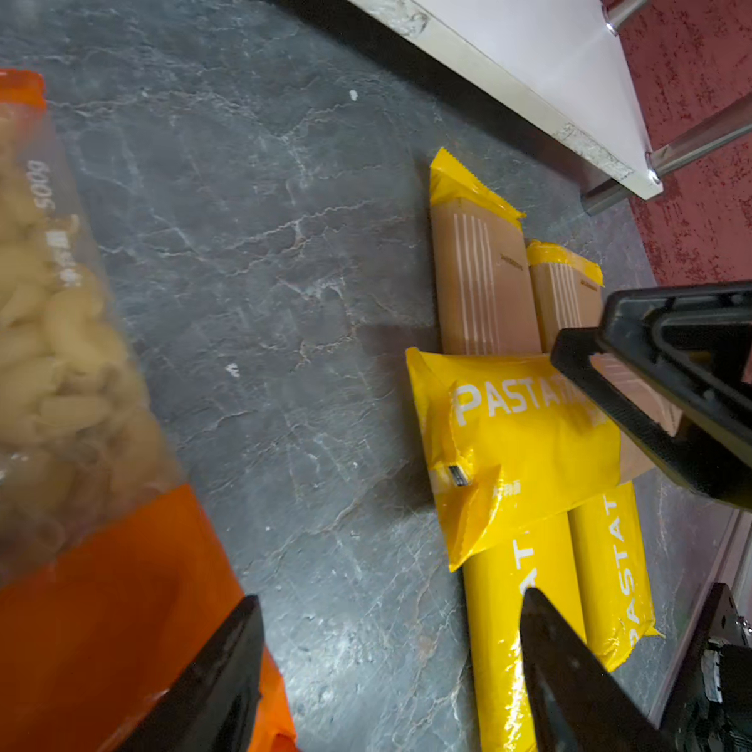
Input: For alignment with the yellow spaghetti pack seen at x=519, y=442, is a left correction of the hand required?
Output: No
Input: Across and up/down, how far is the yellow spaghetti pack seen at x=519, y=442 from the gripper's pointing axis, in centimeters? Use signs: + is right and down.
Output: (5.8, 2.2)
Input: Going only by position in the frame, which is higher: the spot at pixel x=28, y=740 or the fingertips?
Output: The fingertips
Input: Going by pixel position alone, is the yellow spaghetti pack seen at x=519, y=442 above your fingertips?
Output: Yes
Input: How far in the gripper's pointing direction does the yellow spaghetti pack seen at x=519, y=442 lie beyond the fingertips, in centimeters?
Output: 9.2
